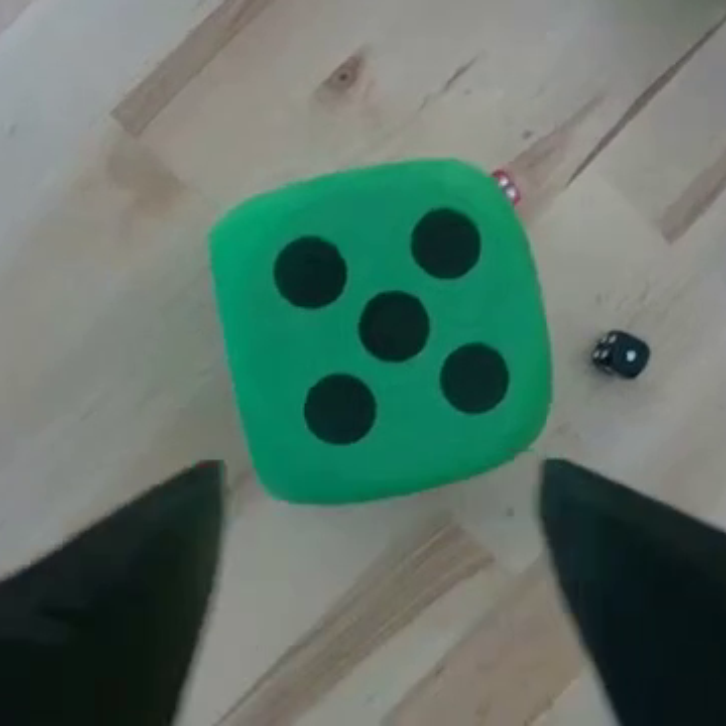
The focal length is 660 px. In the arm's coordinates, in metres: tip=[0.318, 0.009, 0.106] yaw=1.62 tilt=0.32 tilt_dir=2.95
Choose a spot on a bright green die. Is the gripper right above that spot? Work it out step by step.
Bright green die: at (380, 331)
Going straight down, the gripper lands at: (355, 443)
Gap right in the image ≈ 0.006 m
Gap up in the image ≈ 0.027 m
Image right, in the arm's axes = (cos(yaw), sin(yaw)) = (cos(1.62), sin(1.62)) = (-0.049, 0.999)
Image up, in the arm's axes = (-sin(yaw), cos(yaw)) = (-0.999, -0.049)
Move = gap right × image right + gap up × image up = 0.006 × (-0.049, 0.999) + 0.027 × (-0.999, -0.049) = (-0.027, 0.005) m
New position = tip + move = (0.318, 0.009) + (-0.027, 0.005) = (0.291, 0.014) m
Distance to move = √((-0.027)² + 0.005²) = 0.027 m
Lined up (within 0.02 m)? 0.027 ≥ 0.02, so no
